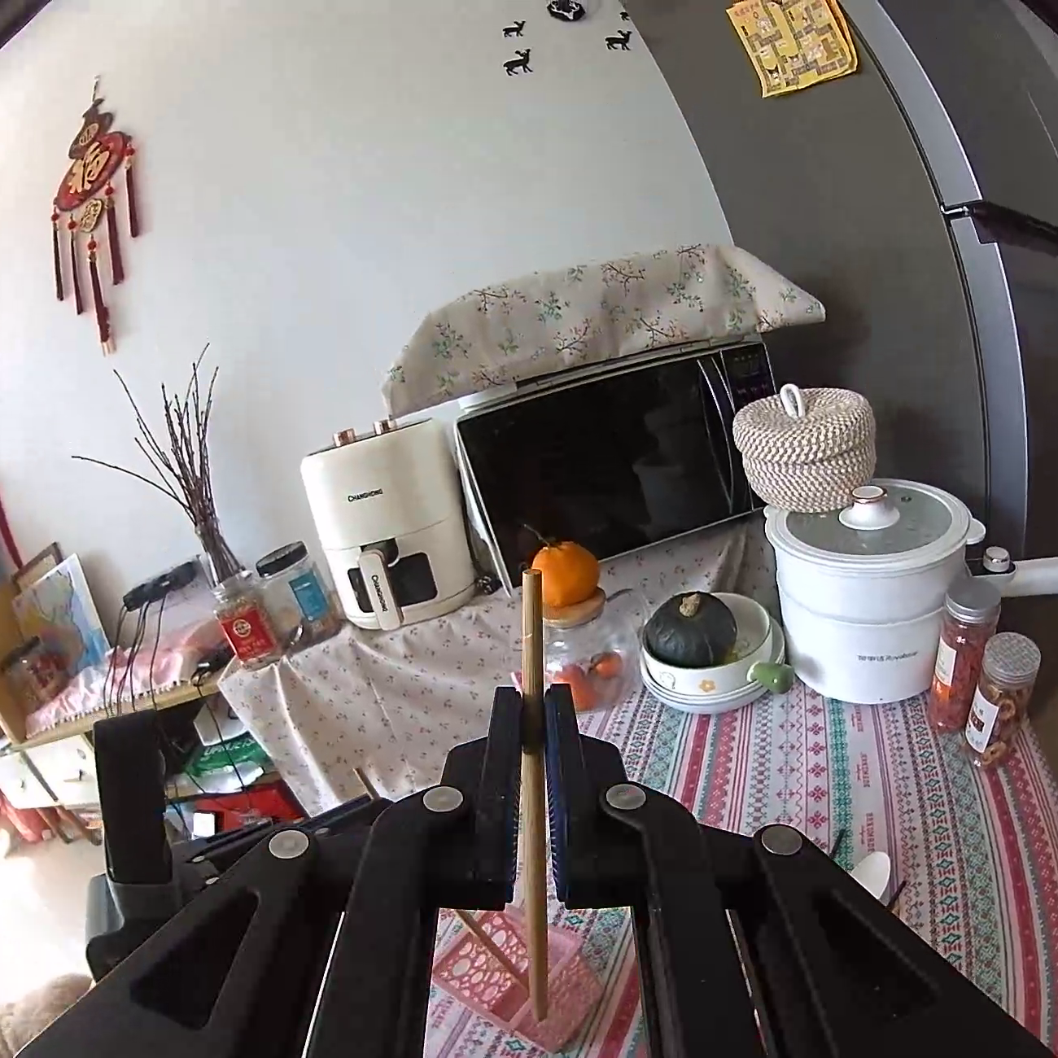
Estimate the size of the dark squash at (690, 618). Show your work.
Real span ≈ 8.0 cm
Endpoints: (690, 592), (690, 667)
Span in pixels = 667 - 592 = 75 px
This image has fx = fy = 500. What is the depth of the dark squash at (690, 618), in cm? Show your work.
Depth = focal length × real span / span in pixels = 500 × 8.0 / 75 = 53.3 cm
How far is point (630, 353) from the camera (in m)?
0.584
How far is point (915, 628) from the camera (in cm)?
36.7
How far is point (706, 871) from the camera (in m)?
0.060
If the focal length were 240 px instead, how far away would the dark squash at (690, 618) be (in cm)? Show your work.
Depth = focal length × real span / span in pixels = 240 × 8.0 / 75 = 25.6 cm
